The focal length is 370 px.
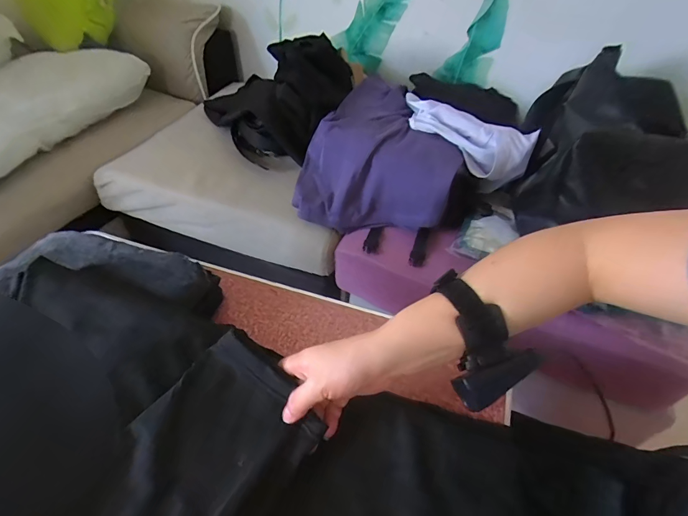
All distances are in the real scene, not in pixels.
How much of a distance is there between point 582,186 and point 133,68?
106.5 centimetres

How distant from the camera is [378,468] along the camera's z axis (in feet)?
1.038

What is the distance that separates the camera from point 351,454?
0.319 m

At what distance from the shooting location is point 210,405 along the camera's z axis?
322 millimetres

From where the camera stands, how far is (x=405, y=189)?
0.688 m

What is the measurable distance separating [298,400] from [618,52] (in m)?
0.746

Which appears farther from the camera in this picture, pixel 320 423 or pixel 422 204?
pixel 422 204

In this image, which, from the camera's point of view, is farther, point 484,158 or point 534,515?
point 484,158

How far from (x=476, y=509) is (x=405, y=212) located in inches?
18.69

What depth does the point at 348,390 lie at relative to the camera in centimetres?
29.6

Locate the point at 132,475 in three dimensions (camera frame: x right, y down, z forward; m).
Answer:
(-0.162, 0.167, 0.286)

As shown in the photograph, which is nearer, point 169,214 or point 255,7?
point 169,214

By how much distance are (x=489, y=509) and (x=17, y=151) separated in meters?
1.016

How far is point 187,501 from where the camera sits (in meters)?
0.277

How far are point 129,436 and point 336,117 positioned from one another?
24.24 inches

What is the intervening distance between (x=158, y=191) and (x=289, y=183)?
287 mm

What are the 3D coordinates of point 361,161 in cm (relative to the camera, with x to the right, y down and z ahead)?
(3.3, -18.0, 69.5)

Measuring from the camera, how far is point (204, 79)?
44.13 inches

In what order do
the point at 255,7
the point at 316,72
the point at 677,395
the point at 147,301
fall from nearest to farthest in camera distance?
1. the point at 147,301
2. the point at 677,395
3. the point at 316,72
4. the point at 255,7

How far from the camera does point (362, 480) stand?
1.017ft

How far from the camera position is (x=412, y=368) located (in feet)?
0.996

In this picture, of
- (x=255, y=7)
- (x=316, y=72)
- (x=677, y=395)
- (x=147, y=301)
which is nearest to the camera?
(x=147, y=301)

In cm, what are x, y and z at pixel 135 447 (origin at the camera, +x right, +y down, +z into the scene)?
(-16.6, 15.2, 29.8)
